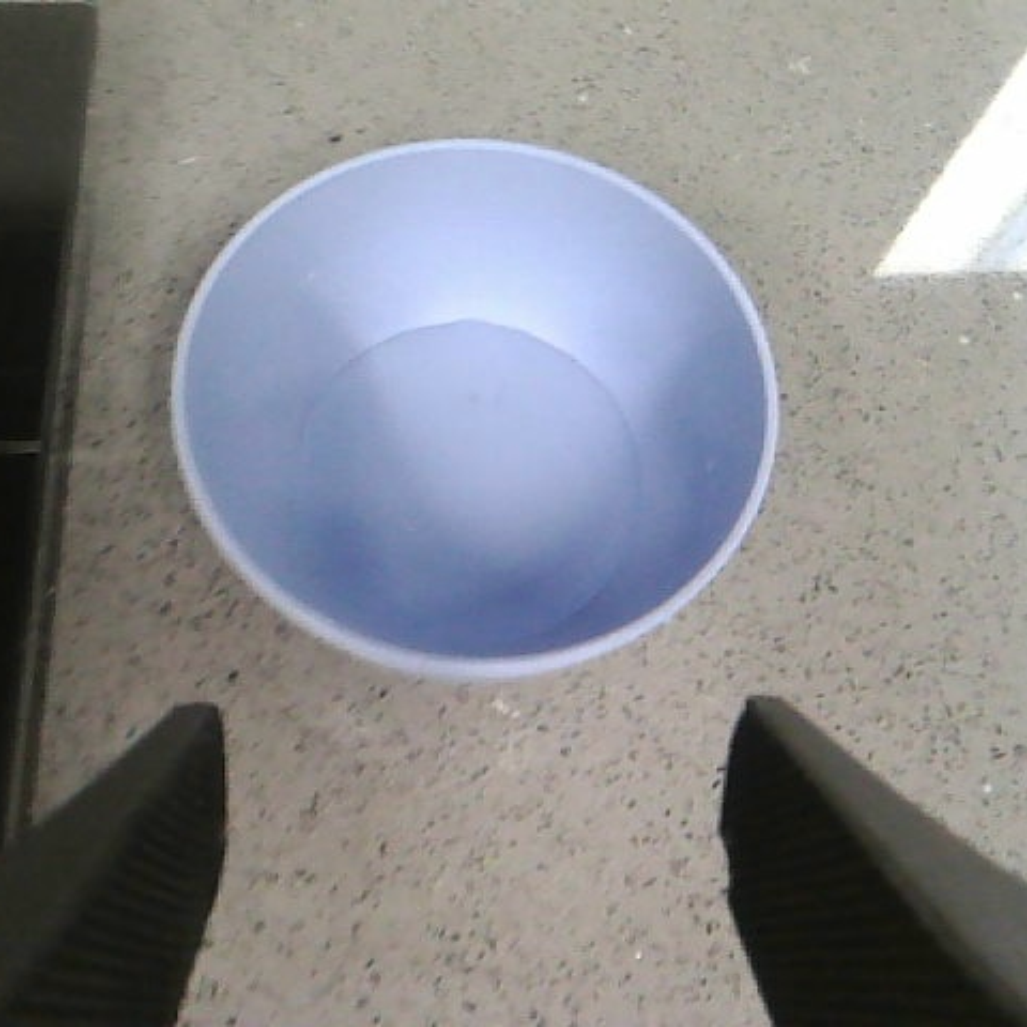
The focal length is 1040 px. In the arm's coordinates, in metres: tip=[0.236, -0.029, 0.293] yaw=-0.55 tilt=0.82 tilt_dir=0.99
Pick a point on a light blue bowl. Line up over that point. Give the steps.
Light blue bowl: at (473, 384)
Spot straight below the gripper: (482, 911)
Offset right in the picture ≈ 0.001 m
Offset up in the picture ≈ 0.153 m
Picture right, in the arm's axes = (cos(yaw), sin(yaw)) = (cos(-0.55), sin(-0.55)) = (0.853, -0.523)
Picture up, in the arm's axes = (-sin(yaw), cos(yaw)) = (0.523, 0.853)
Move = offset right × picture right + offset up × picture up = 0.001 × (0.853, -0.523) + 0.153 × (0.523, 0.853) = (0.081, 0.130) m
New position = tip + move = (0.236, -0.029) + (0.081, 0.130) = (0.317, 0.101) m
Length of the move = √(0.081² + 0.130²) = 0.153 m
Lined up before moving (within 0.02 m)? 0.153 ≥ 0.02, so no
